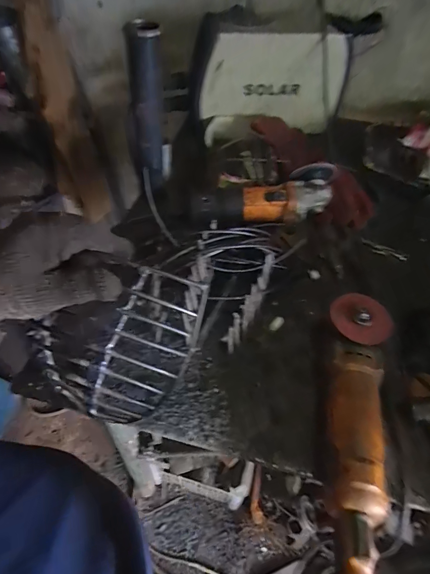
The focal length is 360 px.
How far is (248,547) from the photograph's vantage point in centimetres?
108.7

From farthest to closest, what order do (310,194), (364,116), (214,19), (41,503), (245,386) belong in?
1. (364,116)
2. (214,19)
3. (310,194)
4. (245,386)
5. (41,503)

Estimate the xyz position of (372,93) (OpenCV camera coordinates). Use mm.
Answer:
(400, -489, 896)

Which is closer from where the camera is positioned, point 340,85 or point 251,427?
point 251,427

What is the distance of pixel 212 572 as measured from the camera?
1049mm

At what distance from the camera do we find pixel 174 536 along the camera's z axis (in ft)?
3.637

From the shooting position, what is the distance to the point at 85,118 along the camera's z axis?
1.112 meters

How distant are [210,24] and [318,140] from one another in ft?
1.142

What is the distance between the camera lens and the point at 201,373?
49.0 cm

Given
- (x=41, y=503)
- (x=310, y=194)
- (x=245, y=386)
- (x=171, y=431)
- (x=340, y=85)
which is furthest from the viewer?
(x=340, y=85)

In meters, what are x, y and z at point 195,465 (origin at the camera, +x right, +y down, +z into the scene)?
(-0.058, 0.532, 1.072)

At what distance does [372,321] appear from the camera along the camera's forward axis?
451 mm

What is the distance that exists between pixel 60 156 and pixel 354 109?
38.73 inches

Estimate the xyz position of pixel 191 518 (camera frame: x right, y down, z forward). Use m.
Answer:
(-0.074, 0.732, 1.135)

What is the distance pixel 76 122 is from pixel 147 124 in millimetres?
667

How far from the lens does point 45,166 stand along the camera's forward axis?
51.15 inches

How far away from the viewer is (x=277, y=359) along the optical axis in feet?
1.676

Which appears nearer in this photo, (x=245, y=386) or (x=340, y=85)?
(x=245, y=386)

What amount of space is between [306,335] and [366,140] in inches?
20.21

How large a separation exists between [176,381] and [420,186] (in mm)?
634

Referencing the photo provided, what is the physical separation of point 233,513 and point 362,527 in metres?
0.933

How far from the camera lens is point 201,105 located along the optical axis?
798 millimetres

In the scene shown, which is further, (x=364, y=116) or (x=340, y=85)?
(x=364, y=116)
